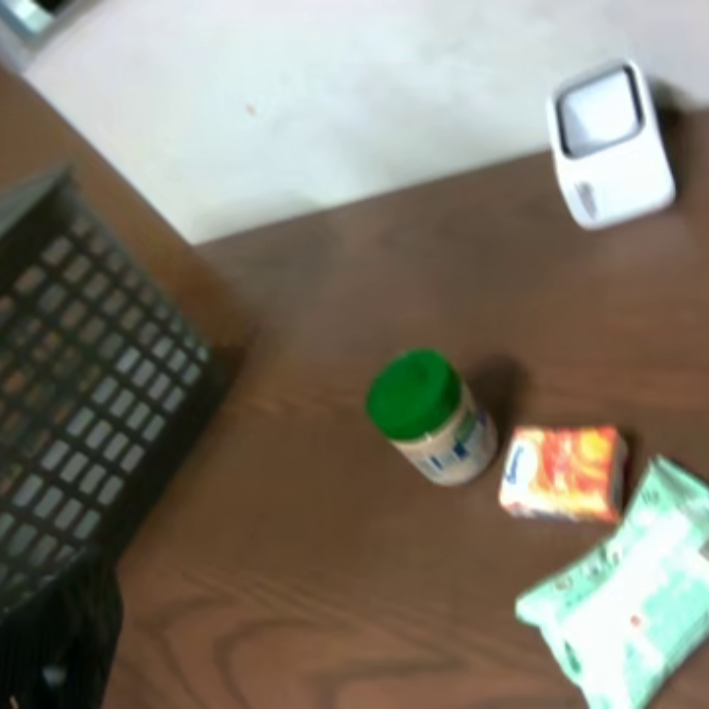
The width of the snack wrapper at (562,465) is 2.8 inches.
The packet at (627,609) lies at a distance from the basket at (10,400) of about 19.9 inches.
In terms of distance to the camera, between the basket at (10,400) and the packet at (627,609) the larger belongs to the basket.
